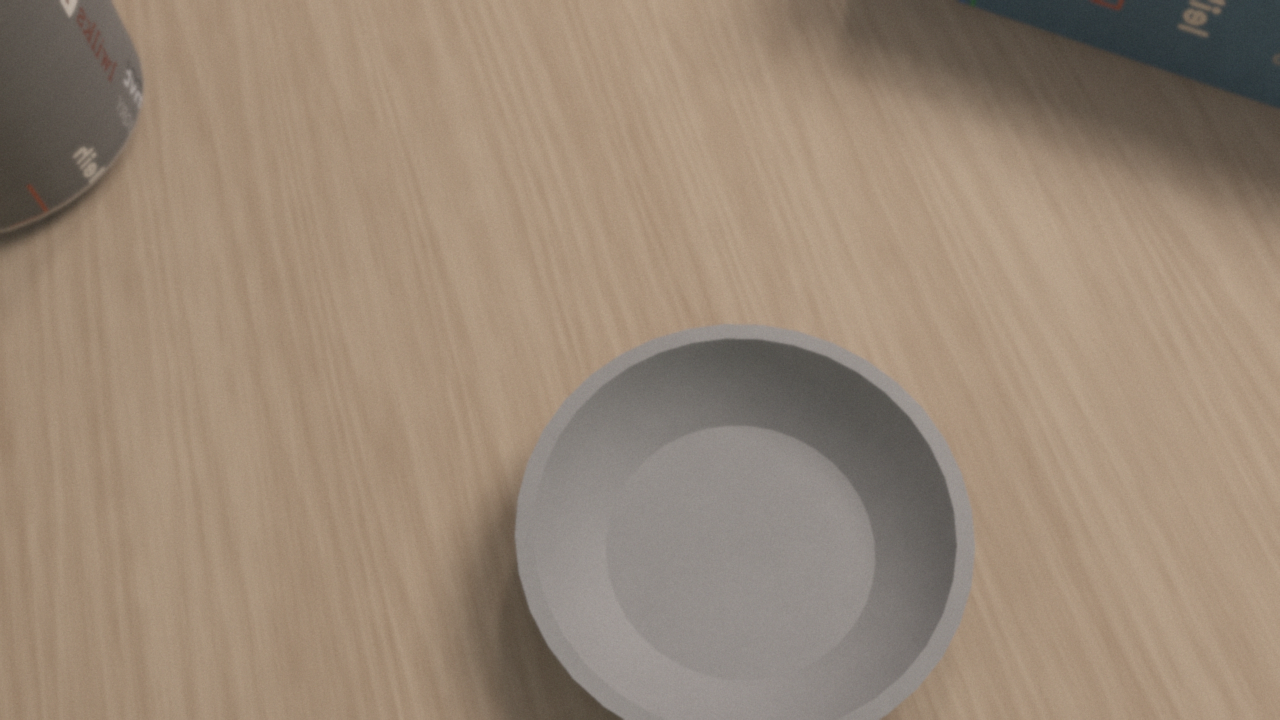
What is the Euclidean distance between the bowl seen at column 744, row 531 and the spot at column 604, row 606?
2.8 cm or so.
What distance separates the spot at column 604, row 606 from the camera?
Its depth is about 22.9 cm.
Work out whether the bowl seen at column 744, row 531 or the spot at column 1162, row 32 is the more distant one.
The spot at column 1162, row 32 is the farther one.
the depth at the spot at column 38, row 232?
Close to 27.3 cm.
